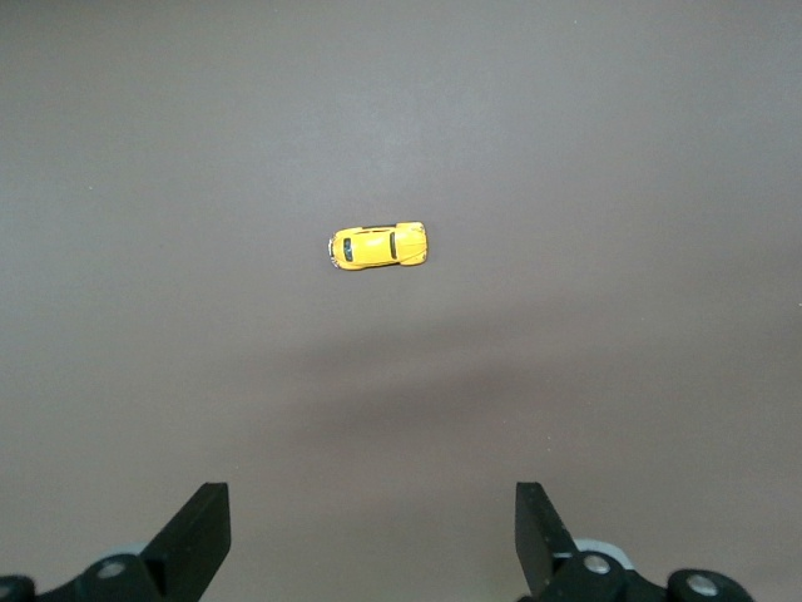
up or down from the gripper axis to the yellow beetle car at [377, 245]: up
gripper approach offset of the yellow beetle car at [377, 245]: 37.7 centimetres
